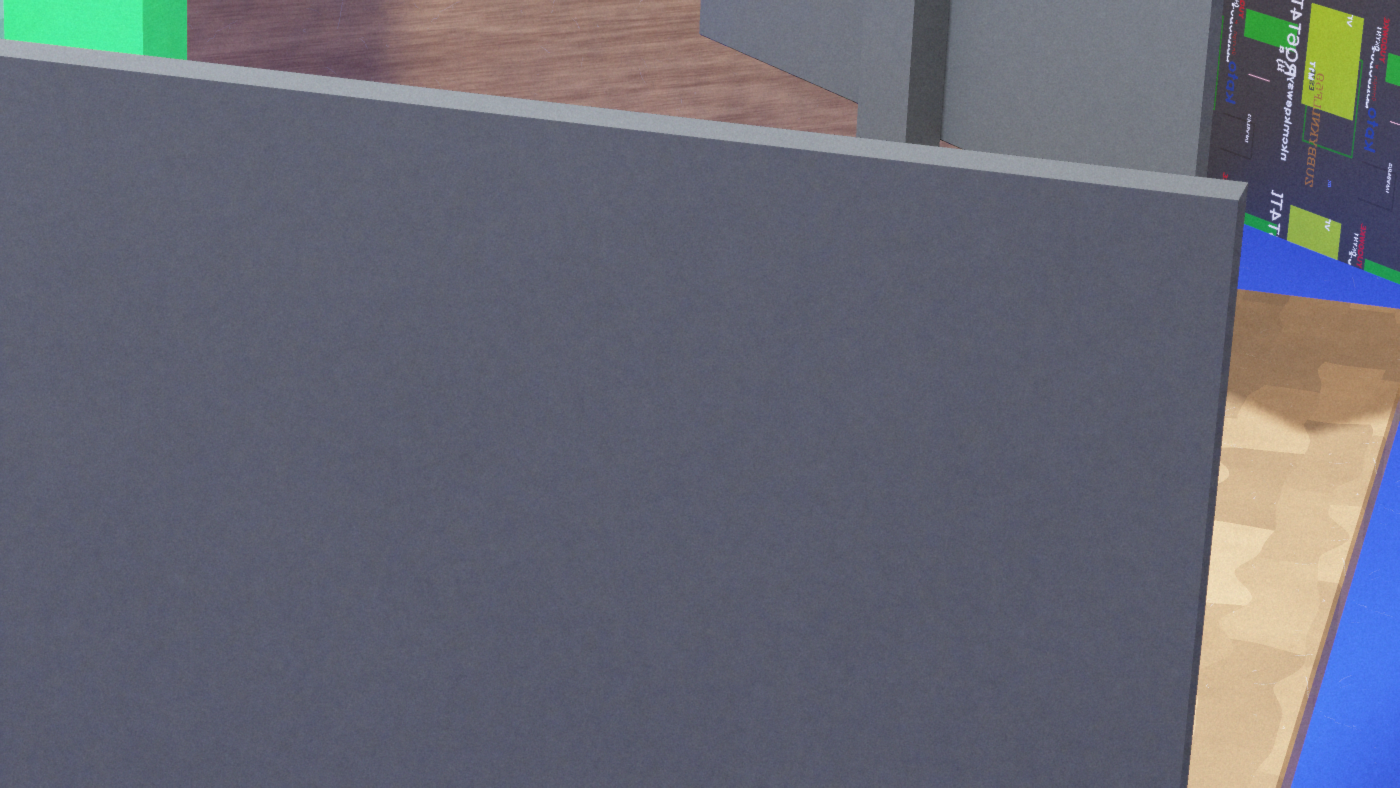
Find the depth of the spot at pixel (898,126). Report lengths in meters.
2.02 m.
Which one is more distant from the lens: the spot at pixel (1082,13) or the spot at pixel (994,410)?
The spot at pixel (1082,13).
What's the camera's distance to the spot at pixel (938,35), in meters?
2.01 m.
Which one's nearer, the spot at pixel (766,57) or the spot at pixel (1361,644)?
The spot at pixel (766,57).
At what distance from the camera does the spot at pixel (825,31) appear, in meters?
2.13 m.
